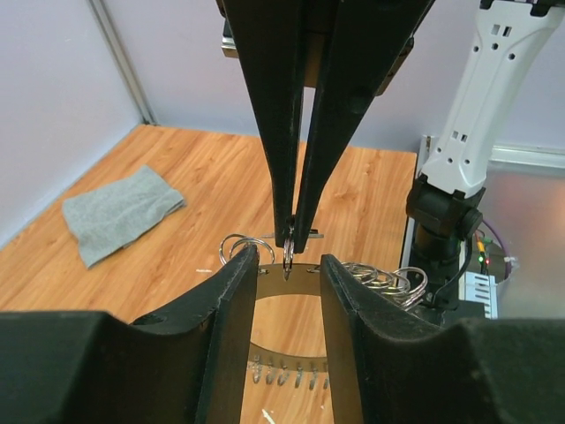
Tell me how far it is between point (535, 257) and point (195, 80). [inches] about 30.9 inches
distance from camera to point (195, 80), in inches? about 33.0 inches
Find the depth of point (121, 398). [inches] about 1.5 inches
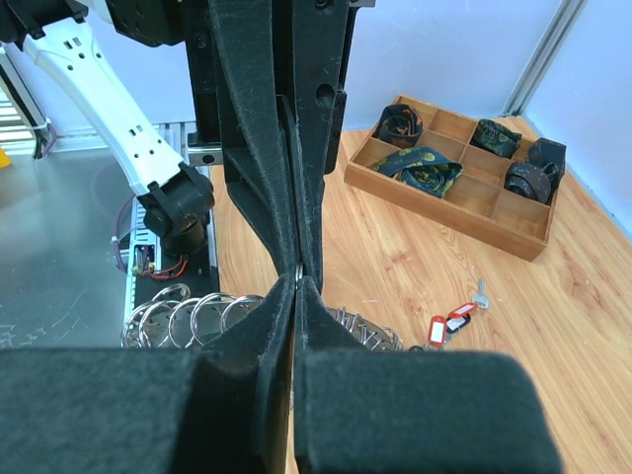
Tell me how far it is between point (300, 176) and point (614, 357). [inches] about 24.1 inches
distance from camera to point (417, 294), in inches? about 22.7 inches
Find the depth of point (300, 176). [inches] about 5.9 inches
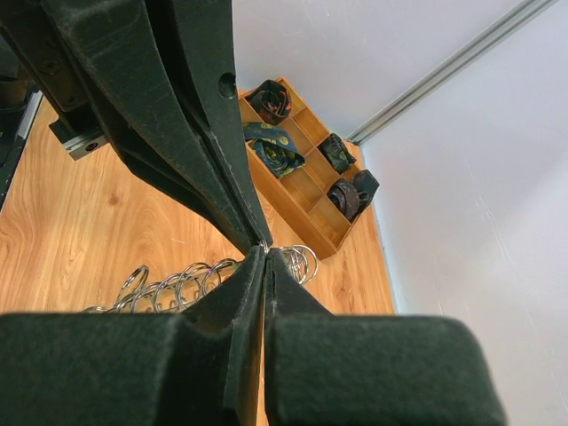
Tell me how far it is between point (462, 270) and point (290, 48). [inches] about 23.2 inches
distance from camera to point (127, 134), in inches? about 5.6 inches
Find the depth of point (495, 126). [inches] about 27.6 inches
